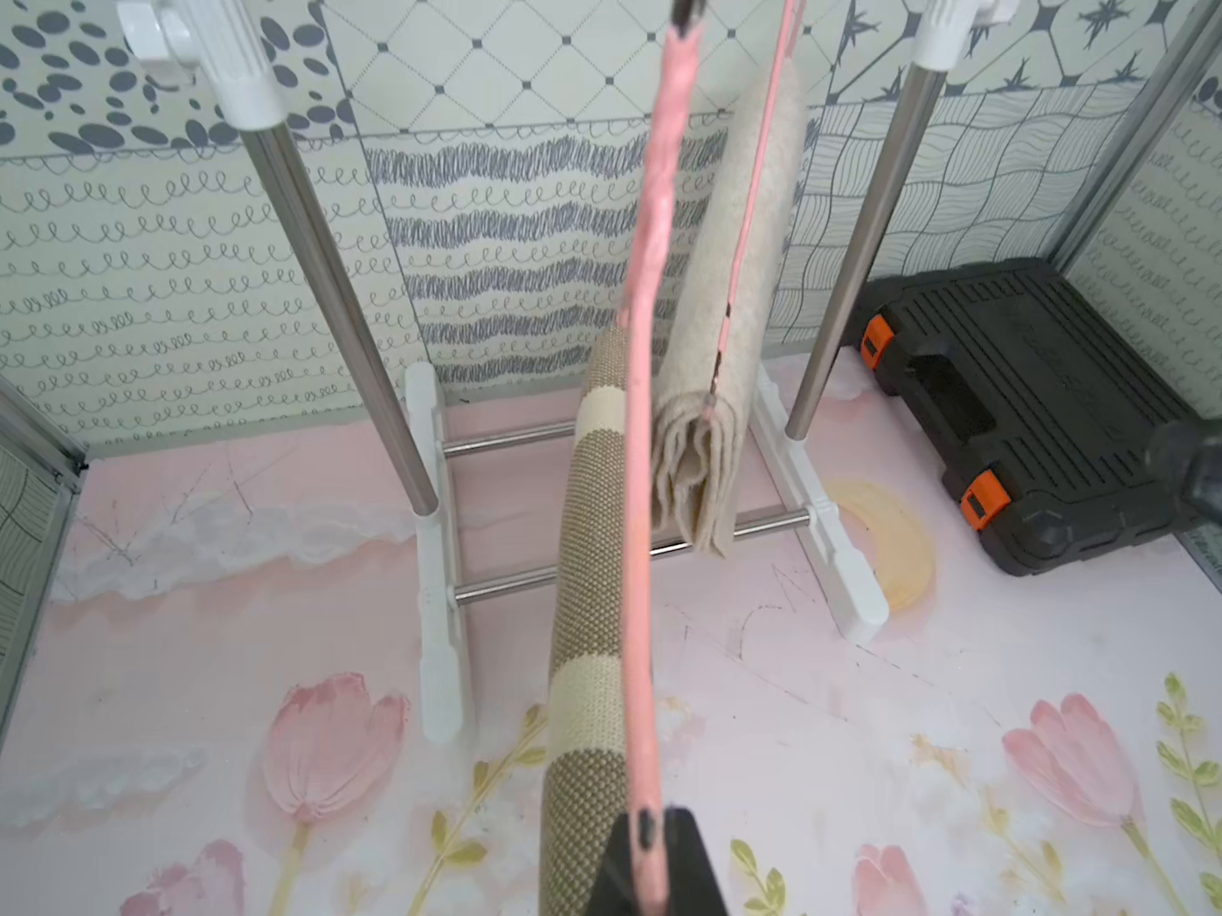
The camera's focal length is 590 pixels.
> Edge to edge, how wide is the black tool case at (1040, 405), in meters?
0.364 meters
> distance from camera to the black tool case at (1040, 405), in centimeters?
62.1 centimeters
